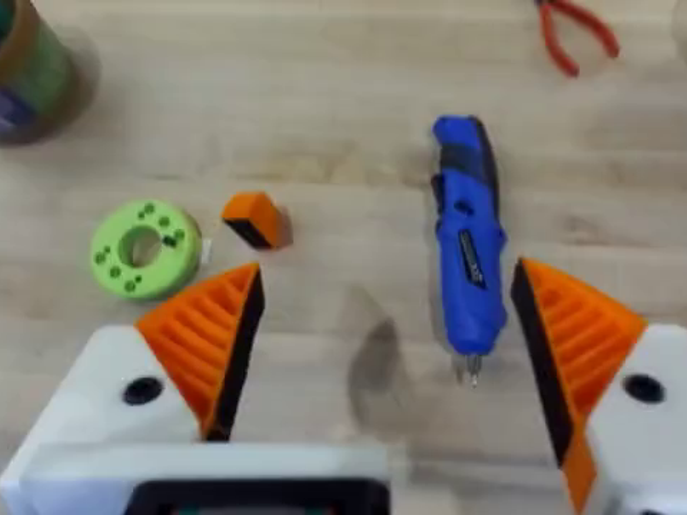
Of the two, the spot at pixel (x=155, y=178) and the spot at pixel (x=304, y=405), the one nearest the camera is the spot at pixel (x=304, y=405).
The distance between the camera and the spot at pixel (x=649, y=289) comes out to 414 millimetres.
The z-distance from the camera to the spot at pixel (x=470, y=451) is 400 millimetres.
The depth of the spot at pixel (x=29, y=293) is 475 millimetres.
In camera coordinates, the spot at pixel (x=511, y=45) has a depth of 489 millimetres.
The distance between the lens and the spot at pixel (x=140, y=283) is 444 millimetres.
